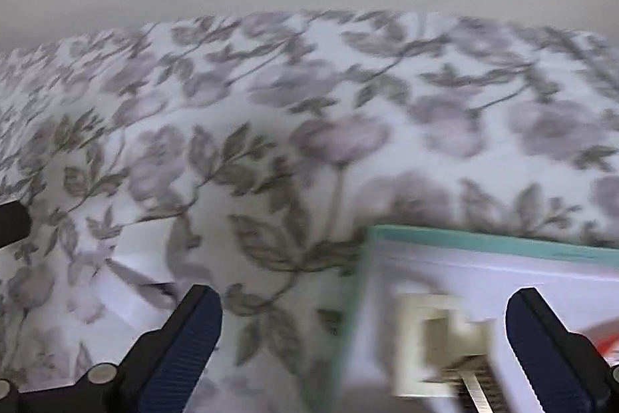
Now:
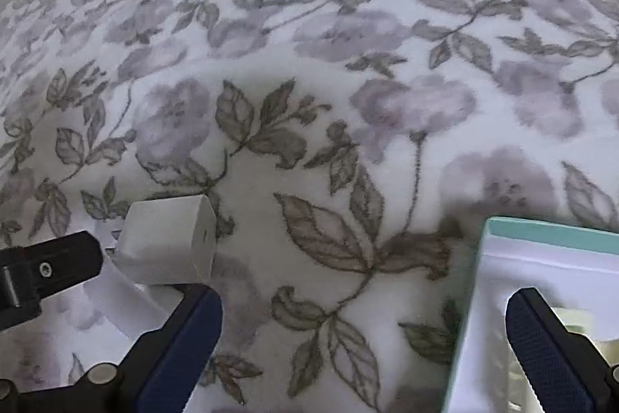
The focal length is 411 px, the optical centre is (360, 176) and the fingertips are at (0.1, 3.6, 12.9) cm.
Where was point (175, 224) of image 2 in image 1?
[155, 238]
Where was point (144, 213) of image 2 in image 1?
[133, 232]
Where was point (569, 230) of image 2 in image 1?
[450, 235]
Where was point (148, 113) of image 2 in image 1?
[137, 154]
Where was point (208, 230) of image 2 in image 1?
[181, 243]
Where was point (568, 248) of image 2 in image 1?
[453, 249]
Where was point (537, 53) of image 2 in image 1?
[451, 85]
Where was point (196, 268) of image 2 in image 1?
[171, 272]
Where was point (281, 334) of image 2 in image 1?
[231, 319]
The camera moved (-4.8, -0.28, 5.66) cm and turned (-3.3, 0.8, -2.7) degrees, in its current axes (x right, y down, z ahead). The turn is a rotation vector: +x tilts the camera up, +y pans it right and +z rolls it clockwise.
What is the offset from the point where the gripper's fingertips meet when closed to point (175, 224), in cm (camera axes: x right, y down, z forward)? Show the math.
In image 1: (155, 238)
Lens distortion: too large to triangulate
Depth by eye ≈ 17.5 cm
Right of the camera ≈ -8.5 cm
Down from the camera ≈ 2.2 cm
Offset = (right, down, depth) − fingertips = (-8.5, 2.2, 17.5) − (0.1, 3.6, 12.9) = (-8.6, -1.4, 4.6) cm
Between the fingers? no
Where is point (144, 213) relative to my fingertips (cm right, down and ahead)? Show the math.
In image 1: (133, 232)
Lens distortion: too large to triangulate
Depth by eye ≈ 18.1 cm
Right of the camera ≈ -10.6 cm
Down from the camera ≈ 1.8 cm
Offset = (right, down, depth) − fingertips = (-10.6, 1.8, 18.1) − (0.1, 3.6, 12.9) = (-10.7, -1.8, 5.2) cm
Between the fingers? no
